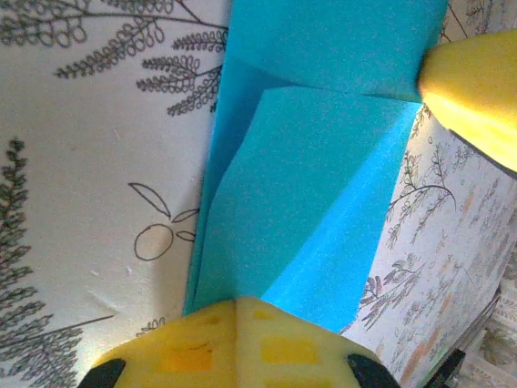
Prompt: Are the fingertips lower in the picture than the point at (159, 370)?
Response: No.

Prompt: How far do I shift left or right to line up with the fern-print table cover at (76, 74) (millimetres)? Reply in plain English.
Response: My estimate is 23 millimetres left.

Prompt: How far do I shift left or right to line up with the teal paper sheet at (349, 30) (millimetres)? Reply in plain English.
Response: My estimate is 28 millimetres right.

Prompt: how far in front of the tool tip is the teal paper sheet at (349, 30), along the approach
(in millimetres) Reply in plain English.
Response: 27 millimetres in the pointing direction.

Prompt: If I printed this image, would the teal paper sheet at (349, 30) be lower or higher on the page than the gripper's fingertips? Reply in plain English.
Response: The teal paper sheet at (349, 30) is higher in the image.

